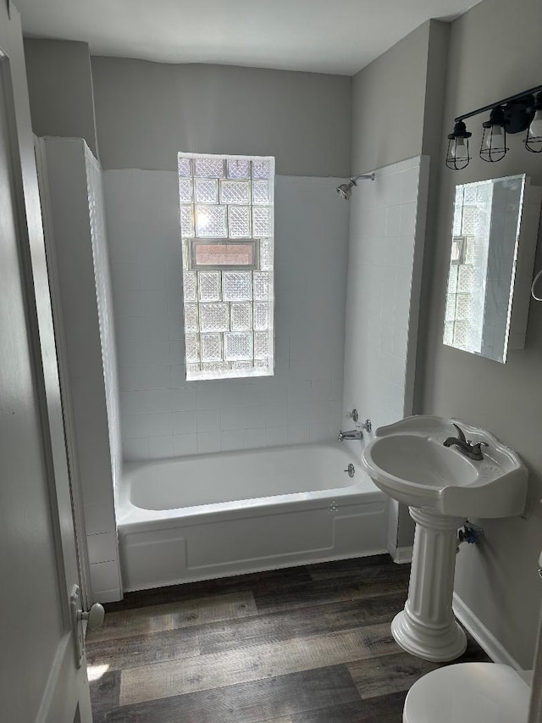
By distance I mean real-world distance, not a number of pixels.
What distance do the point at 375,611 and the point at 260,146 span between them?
109 inches

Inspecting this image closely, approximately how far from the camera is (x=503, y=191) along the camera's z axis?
202cm

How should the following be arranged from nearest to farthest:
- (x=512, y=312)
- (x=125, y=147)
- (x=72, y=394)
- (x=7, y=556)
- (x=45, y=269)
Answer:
1. (x=7, y=556)
2. (x=45, y=269)
3. (x=512, y=312)
4. (x=72, y=394)
5. (x=125, y=147)

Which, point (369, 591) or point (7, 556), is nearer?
point (7, 556)

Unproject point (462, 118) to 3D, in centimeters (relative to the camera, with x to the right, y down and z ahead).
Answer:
(81, -102, 212)

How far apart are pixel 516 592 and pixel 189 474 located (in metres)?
2.07

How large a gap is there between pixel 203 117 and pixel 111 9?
86cm

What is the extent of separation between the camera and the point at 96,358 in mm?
2477

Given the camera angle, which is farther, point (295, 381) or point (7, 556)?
point (295, 381)

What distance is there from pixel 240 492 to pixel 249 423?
0.48 m

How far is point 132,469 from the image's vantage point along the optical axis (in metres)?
3.28

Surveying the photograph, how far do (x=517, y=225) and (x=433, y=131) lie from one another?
82 centimetres

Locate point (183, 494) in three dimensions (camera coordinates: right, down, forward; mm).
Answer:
(-597, 905, 3439)

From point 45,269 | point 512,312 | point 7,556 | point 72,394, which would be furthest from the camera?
point 72,394

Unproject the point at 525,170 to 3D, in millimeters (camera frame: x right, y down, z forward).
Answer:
(1004, -752, 1993)

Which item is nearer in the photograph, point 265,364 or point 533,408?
point 533,408

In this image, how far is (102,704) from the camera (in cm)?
210

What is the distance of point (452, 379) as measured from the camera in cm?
252

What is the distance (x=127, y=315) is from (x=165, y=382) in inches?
19.8

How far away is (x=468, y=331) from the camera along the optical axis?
2.29 m

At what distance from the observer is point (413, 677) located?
87.2 inches

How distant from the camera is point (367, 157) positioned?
3082 millimetres

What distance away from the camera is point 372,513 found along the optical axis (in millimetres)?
3021
